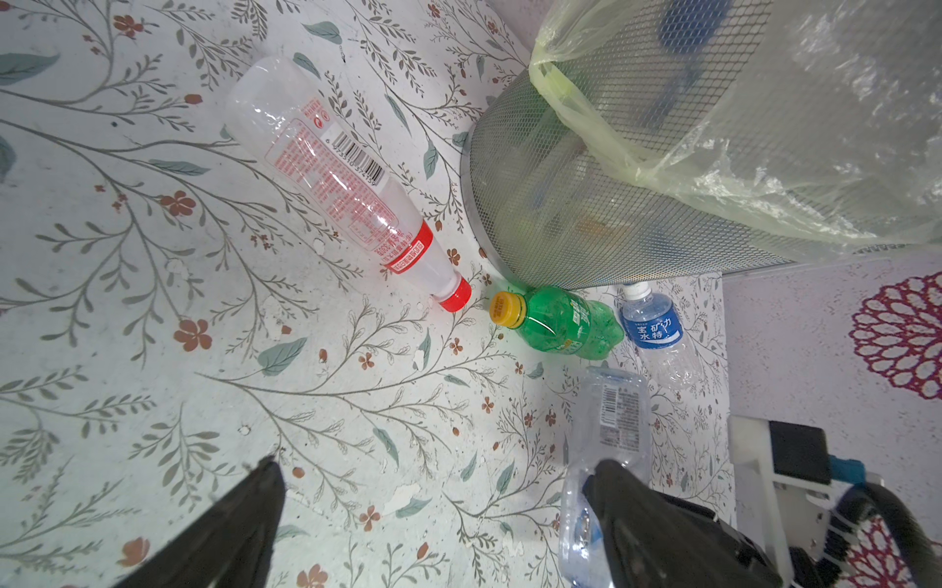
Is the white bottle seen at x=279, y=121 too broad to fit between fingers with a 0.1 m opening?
No.
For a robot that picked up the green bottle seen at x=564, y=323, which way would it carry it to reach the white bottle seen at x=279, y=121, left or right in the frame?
left
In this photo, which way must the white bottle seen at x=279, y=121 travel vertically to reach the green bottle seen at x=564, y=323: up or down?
down
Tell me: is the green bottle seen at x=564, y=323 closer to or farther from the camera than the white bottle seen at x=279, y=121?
farther
